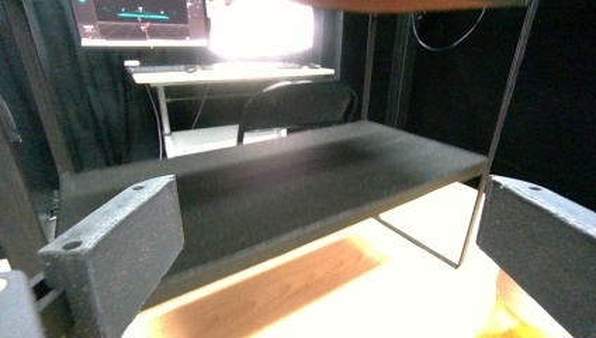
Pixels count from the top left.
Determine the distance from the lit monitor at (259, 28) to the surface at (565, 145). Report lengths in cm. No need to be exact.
170 centimeters
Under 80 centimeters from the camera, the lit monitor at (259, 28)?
No
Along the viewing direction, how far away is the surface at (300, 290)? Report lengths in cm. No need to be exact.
31 centimeters
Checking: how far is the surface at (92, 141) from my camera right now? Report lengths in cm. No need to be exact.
188 centimeters
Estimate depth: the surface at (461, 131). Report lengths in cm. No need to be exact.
137 centimeters
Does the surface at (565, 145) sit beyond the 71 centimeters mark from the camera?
Yes
